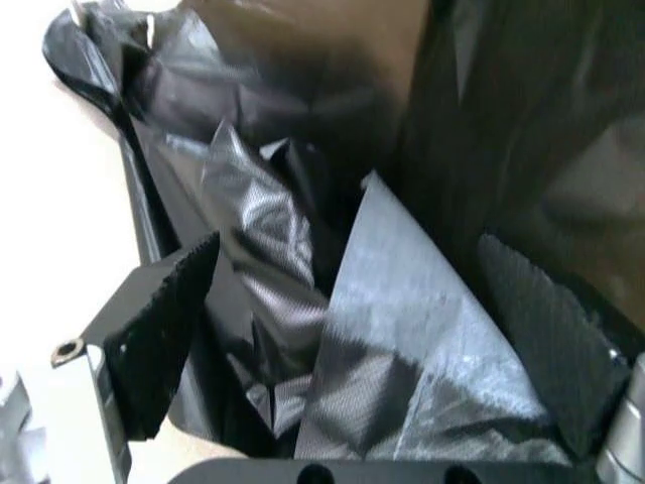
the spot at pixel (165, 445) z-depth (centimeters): 19.6
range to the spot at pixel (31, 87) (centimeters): 20.1
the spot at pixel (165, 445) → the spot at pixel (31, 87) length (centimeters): 18.6
